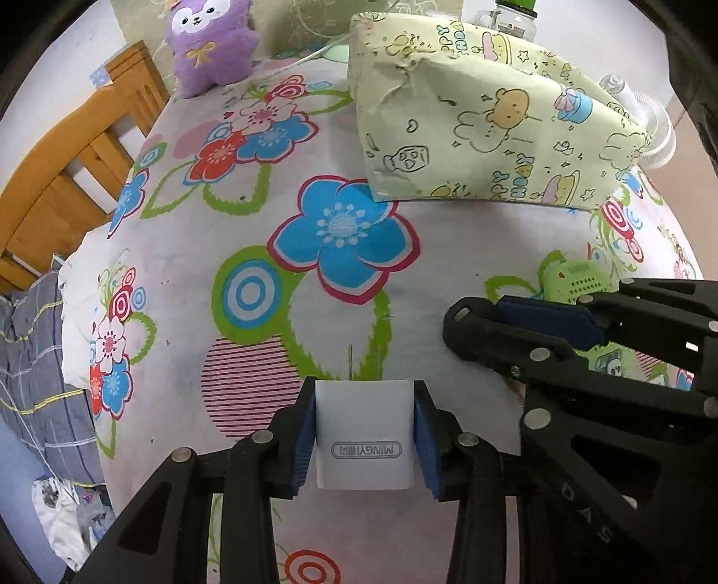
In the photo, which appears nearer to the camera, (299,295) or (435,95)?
(435,95)

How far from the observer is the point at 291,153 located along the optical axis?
18.4cm

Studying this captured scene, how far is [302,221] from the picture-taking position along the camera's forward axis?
6.34 inches

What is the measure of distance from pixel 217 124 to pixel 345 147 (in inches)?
6.40

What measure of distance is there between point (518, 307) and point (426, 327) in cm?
4.7

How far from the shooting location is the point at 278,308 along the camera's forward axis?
0.143 metres

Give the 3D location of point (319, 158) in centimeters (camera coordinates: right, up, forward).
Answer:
(-3.2, 11.6, 18.0)

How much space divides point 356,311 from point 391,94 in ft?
0.345

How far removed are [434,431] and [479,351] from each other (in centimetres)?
4.5

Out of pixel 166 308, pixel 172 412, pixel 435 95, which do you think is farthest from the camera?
pixel 166 308

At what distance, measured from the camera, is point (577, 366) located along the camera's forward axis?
2.51 inches

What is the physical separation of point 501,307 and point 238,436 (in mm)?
146

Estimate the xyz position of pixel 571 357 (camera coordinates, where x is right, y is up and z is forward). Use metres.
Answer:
(0.068, -0.014, 0.070)

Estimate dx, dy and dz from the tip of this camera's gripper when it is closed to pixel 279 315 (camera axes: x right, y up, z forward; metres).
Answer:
(-0.044, 0.034, 0.011)

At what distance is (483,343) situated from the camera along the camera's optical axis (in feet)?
0.351

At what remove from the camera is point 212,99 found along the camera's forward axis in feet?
0.790

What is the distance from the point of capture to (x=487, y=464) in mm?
61

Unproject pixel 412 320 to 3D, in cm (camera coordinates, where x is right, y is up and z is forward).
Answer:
(2.5, -0.3, 13.9)

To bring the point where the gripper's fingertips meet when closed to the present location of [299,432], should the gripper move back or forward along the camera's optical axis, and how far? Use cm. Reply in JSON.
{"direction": "back", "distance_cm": 5.0}

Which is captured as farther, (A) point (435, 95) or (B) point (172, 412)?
(B) point (172, 412)

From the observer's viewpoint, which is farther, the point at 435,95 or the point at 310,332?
the point at 310,332

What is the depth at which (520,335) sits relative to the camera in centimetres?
9.0

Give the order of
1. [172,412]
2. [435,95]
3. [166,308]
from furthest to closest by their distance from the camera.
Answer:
[166,308] → [172,412] → [435,95]

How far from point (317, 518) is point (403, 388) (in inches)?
3.20

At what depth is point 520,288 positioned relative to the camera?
5.68 inches

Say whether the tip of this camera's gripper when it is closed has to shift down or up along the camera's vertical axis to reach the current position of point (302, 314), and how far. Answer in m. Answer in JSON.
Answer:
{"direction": "up", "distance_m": 0.034}

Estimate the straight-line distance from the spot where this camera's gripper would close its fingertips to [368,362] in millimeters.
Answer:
12
